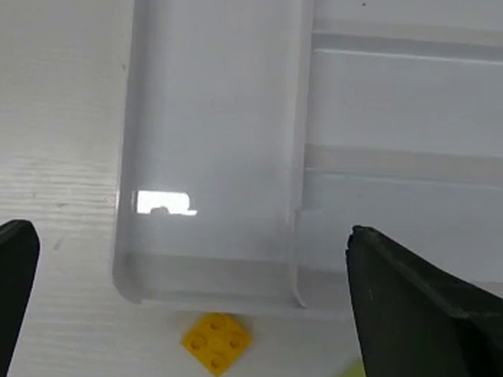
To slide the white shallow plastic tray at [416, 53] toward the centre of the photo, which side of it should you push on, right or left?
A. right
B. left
A. right
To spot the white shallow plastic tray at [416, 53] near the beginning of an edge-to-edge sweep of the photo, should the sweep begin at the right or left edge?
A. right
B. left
A. right
